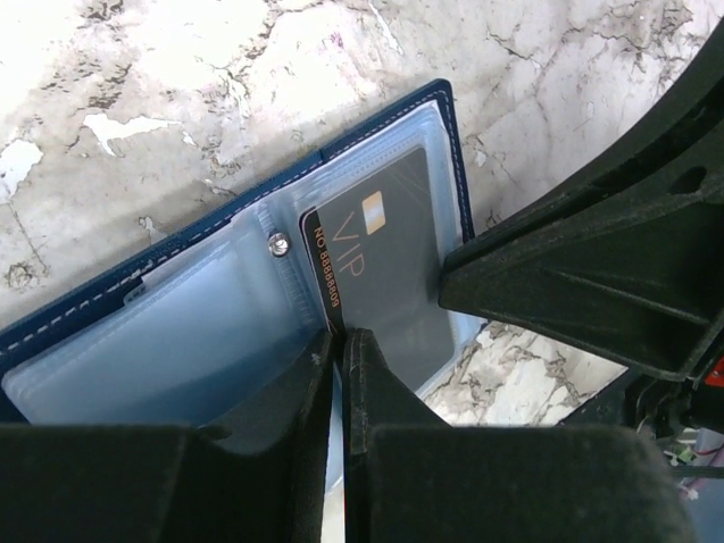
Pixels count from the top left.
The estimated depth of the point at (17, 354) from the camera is 10.7 centimetres.
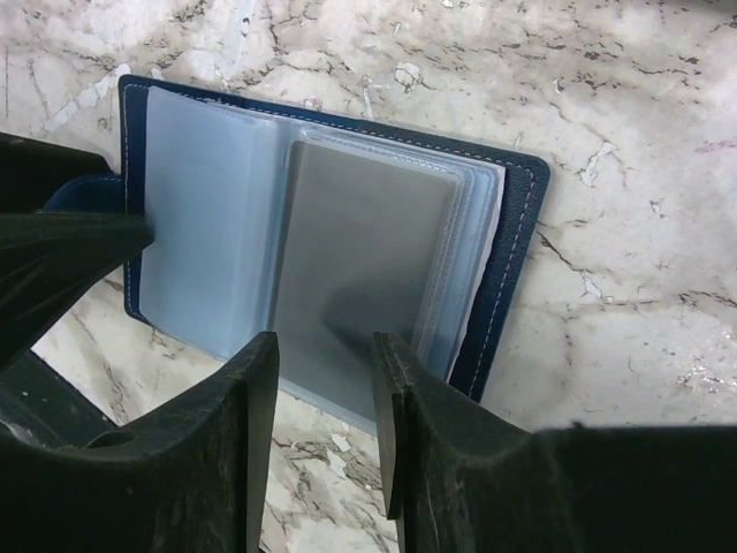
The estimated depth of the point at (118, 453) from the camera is 5.9 centimetres.
